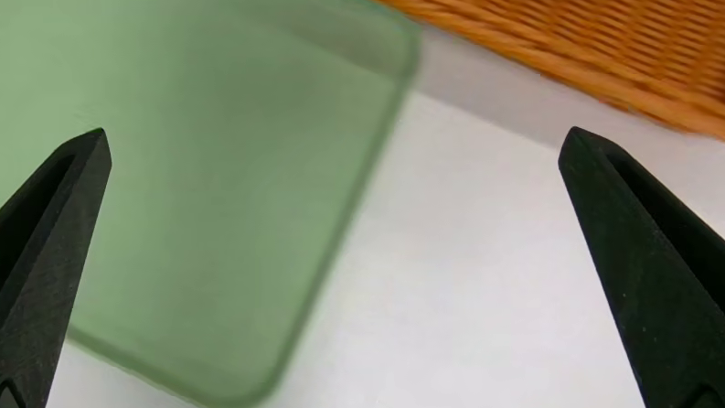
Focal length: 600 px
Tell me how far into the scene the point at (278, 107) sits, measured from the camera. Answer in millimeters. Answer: approximately 365 millimeters
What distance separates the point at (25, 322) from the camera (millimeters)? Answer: approximately 75 millimeters
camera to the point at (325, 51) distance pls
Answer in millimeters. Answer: approximately 372 millimeters
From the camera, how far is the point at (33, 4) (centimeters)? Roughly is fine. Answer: approximately 36 centimeters
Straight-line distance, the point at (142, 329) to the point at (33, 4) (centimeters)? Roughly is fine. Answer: approximately 22 centimeters
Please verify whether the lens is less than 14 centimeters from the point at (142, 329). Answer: no
